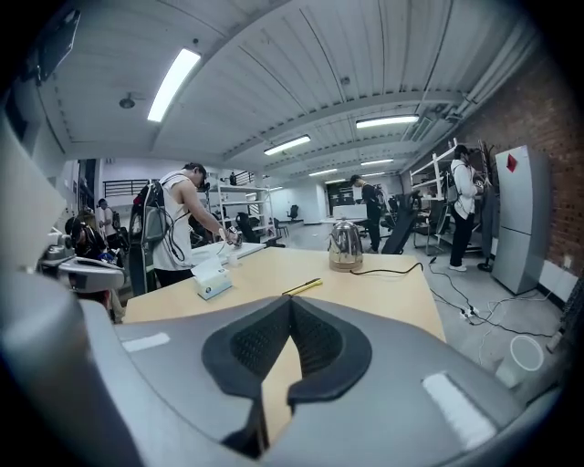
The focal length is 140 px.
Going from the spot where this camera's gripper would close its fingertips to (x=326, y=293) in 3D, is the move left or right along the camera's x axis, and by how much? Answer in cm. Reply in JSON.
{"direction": "right", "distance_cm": 12.3}

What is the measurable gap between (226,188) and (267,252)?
2.875m

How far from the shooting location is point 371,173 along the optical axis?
441.0cm

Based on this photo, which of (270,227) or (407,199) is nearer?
(407,199)

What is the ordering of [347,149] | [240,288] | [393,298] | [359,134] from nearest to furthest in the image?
1. [393,298]
2. [240,288]
3. [359,134]
4. [347,149]

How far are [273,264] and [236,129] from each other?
294.7 centimetres

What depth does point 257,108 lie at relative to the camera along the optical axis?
1.881 metres

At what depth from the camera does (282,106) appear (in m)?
1.917

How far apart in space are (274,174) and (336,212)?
3.323 m

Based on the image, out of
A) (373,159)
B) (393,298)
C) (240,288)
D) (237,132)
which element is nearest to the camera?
(393,298)

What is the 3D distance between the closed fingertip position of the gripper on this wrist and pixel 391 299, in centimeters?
40.8

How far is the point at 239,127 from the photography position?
2320mm

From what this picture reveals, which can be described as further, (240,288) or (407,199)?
(407,199)

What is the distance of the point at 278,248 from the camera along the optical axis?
42.19 inches

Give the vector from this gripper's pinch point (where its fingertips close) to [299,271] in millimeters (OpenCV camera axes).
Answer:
(45, 146, 527)

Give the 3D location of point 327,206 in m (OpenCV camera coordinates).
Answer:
(1.319, -0.837, 5.031)

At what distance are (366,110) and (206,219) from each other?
10.404 feet

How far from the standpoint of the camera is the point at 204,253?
1150 millimetres

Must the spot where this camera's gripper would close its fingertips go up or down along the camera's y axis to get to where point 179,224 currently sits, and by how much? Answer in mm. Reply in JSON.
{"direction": "up", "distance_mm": 82}

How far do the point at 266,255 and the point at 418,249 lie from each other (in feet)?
10.364

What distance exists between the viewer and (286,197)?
545.4cm

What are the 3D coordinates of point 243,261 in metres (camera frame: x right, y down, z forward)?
(-0.314, 0.209, 0.855)

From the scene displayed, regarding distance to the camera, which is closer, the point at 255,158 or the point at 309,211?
the point at 255,158

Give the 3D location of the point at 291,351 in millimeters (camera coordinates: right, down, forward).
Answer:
(0, 259, 235)

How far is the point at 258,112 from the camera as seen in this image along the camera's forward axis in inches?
78.79

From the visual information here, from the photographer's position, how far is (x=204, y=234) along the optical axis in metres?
3.888

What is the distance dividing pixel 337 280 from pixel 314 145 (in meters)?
4.007
